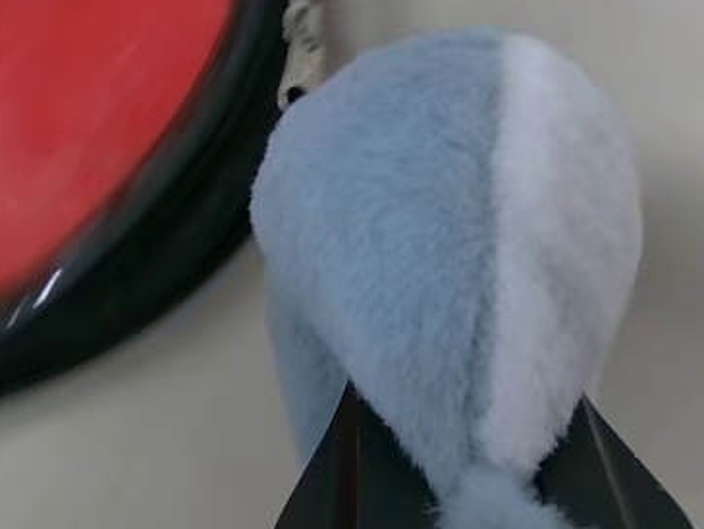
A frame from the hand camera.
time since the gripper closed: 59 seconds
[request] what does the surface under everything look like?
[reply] it's a plain, pale off-white or greyish surface.
[request] Using depth, how far is pixel (359, 427) from the fluffy blue-and-white plush charm at pixel (444, 306)?
[reply] 13 millimeters
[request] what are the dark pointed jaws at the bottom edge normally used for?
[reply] they're used for gripping and picking things up.
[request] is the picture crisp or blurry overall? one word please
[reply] blurry
[request] In this picture, how far from the camera is pixel (606, 219)?
[reply] 75 millimeters
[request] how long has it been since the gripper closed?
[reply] it's been 59 seconds since the gripper closed.
